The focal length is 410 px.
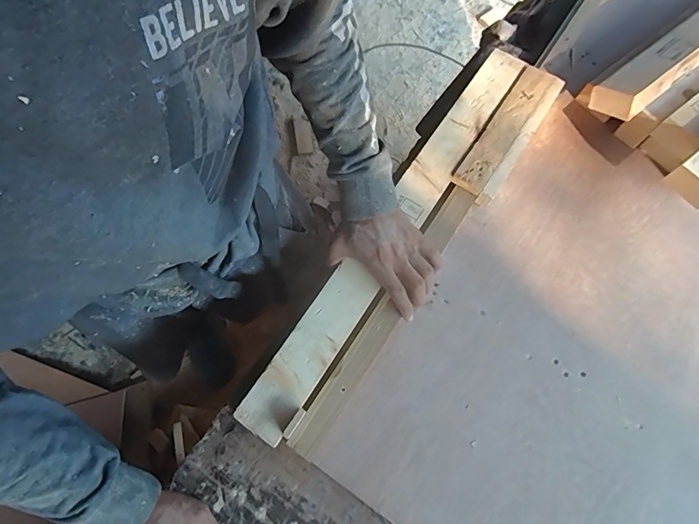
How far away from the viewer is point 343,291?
0.54 metres

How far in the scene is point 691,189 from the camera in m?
0.58

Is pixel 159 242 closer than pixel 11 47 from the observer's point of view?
No

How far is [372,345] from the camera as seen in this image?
0.53 metres

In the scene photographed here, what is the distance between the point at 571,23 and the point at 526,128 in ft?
0.94

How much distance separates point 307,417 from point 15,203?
0.38 meters

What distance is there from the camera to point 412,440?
51.0 cm

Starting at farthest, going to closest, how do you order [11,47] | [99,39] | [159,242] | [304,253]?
[304,253]
[159,242]
[99,39]
[11,47]

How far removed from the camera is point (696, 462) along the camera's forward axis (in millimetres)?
537

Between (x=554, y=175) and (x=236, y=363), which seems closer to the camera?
(x=554, y=175)

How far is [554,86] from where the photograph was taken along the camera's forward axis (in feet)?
2.24

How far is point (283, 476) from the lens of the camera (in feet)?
1.60

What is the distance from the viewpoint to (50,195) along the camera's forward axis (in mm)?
212

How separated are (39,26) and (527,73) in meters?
0.71

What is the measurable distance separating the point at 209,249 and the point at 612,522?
0.55 meters

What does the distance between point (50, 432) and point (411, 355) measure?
0.41 metres

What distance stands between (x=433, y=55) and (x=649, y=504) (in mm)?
1872

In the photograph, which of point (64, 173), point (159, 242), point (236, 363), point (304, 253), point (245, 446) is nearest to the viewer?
point (64, 173)

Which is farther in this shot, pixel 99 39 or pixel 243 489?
pixel 243 489

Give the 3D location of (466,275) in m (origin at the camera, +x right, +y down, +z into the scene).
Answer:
(0.163, 0.019, 0.594)

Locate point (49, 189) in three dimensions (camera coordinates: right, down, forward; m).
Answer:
(-0.161, -0.039, 0.211)

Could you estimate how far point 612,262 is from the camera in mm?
620

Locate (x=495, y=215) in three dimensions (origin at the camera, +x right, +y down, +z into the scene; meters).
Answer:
(0.217, -0.070, 0.636)
